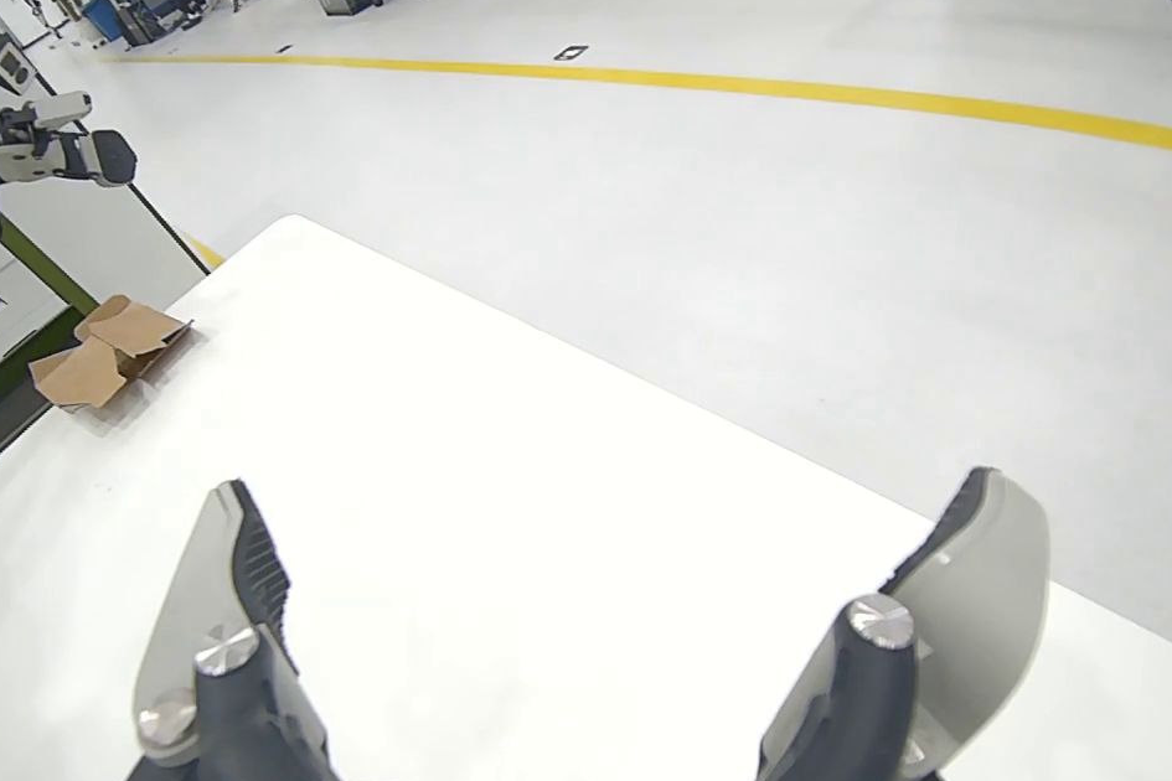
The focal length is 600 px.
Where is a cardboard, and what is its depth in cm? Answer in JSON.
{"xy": [120, 334], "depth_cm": 59.7}
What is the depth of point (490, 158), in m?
1.853
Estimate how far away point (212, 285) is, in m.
0.672
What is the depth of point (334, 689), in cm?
35.0
